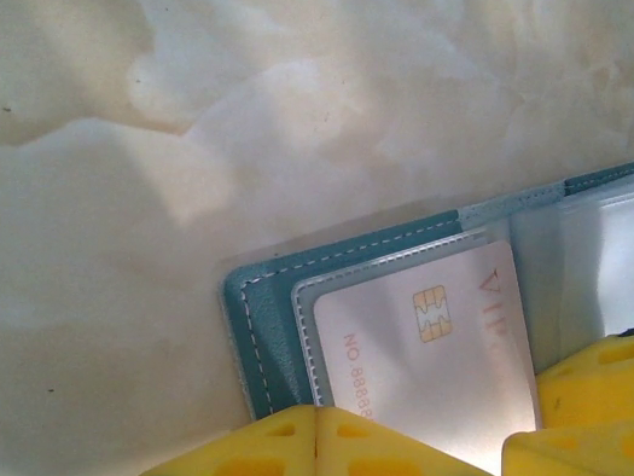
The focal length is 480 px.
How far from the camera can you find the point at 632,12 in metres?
0.16

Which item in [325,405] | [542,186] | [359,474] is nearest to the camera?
[359,474]

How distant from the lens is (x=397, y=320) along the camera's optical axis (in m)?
0.10

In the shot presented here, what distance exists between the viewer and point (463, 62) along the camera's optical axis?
0.12 metres

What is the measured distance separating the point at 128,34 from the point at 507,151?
0.317ft

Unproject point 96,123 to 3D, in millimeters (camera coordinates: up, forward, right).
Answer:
(19, 81, -38)

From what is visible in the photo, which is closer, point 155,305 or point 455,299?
point 155,305

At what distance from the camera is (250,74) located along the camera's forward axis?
9.5 centimetres

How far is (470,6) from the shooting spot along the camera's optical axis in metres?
0.12

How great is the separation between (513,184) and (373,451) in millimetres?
88

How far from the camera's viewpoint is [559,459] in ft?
0.28

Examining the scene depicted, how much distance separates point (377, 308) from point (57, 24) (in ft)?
0.25

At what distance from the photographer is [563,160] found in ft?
0.46

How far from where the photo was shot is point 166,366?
0.09 m

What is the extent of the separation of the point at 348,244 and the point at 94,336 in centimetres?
5.1

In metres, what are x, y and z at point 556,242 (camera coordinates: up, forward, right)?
(-0.001, 0.124, 0.062)

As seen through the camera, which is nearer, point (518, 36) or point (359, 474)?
point (359, 474)

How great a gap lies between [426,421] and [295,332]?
38 mm

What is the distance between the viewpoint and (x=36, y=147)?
77mm

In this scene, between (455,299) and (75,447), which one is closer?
(75,447)

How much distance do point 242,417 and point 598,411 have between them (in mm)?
86

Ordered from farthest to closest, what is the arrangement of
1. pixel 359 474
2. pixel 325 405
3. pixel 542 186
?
pixel 542 186
pixel 325 405
pixel 359 474

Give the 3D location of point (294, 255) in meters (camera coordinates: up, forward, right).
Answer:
(-0.004, 0.096, -0.005)
